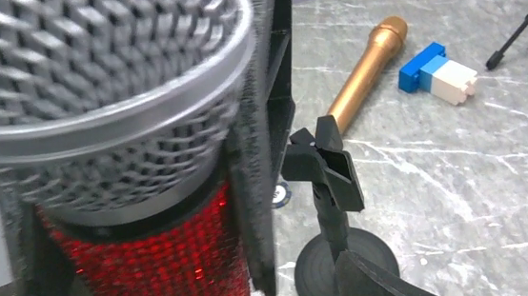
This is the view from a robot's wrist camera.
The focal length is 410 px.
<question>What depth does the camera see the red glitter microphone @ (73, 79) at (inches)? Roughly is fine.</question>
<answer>2 in</answer>
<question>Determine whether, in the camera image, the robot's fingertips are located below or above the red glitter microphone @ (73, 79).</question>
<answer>below</answer>
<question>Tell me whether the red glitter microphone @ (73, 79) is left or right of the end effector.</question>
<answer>left</answer>
